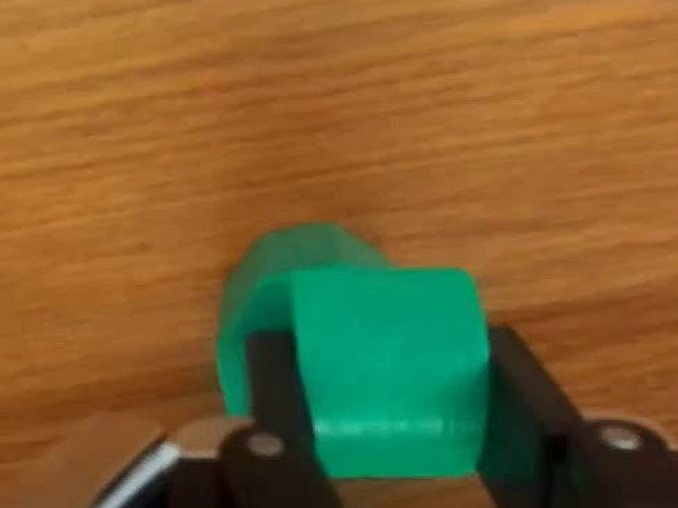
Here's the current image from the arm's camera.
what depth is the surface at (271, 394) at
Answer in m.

0.142 m.

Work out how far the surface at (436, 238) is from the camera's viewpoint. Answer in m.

0.221 m.

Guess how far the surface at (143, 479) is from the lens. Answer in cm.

11.5 cm.

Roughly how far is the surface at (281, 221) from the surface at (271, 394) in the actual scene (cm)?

8.1 cm.

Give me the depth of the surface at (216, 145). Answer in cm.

21.4 cm.

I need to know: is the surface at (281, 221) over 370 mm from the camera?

Nope.

